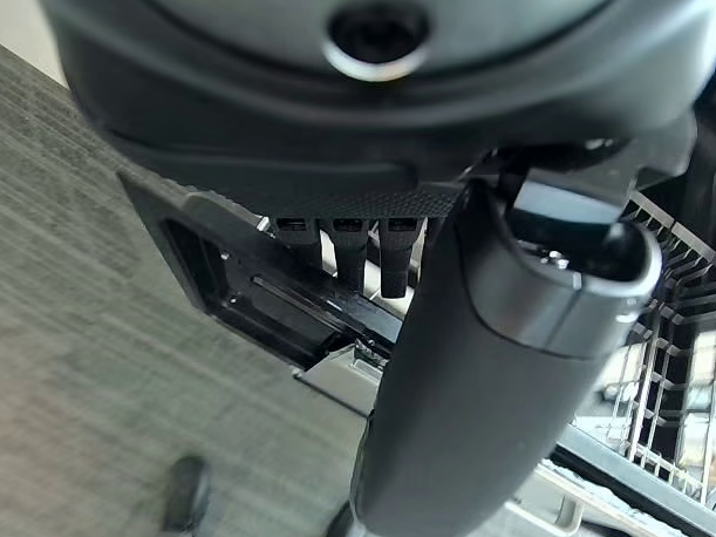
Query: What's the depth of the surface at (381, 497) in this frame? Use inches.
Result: 3.4 inches
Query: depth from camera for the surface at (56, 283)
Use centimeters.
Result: 66.7 centimeters
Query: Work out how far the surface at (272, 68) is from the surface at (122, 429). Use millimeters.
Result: 769 millimeters
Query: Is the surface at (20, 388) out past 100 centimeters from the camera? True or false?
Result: false
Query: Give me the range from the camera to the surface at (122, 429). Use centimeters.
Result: 62.7 centimeters
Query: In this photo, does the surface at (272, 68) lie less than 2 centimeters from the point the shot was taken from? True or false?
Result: false
